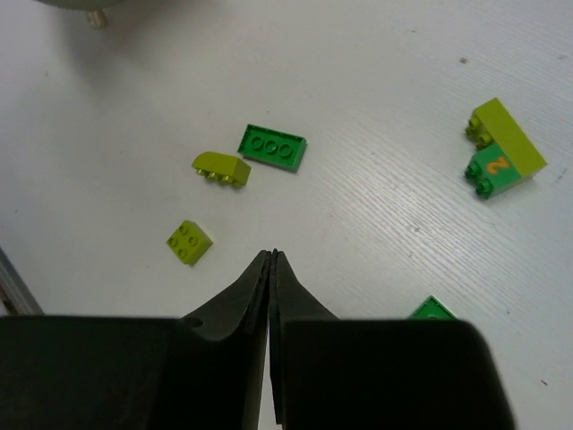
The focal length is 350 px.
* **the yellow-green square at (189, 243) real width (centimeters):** 3.6
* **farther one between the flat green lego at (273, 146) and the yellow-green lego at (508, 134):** flat green lego
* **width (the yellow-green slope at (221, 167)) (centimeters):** 2.9
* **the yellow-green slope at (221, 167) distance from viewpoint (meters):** 0.333
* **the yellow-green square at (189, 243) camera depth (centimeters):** 33.9
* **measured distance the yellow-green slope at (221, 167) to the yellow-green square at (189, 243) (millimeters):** 80
